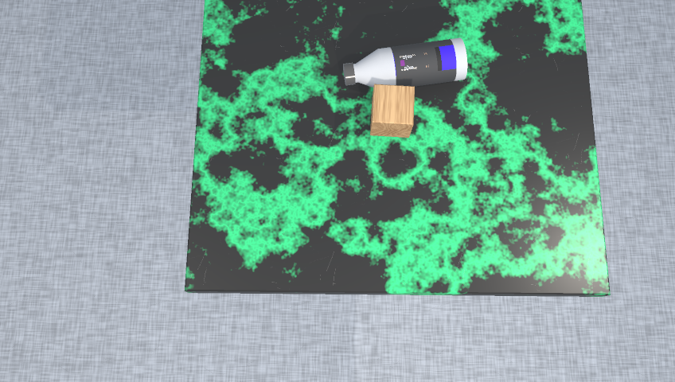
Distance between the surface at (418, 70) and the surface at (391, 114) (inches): 3
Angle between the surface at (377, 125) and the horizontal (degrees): 88
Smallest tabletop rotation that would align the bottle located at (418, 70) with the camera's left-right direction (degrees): 8
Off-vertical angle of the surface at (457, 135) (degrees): 90
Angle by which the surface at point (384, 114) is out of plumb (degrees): 90
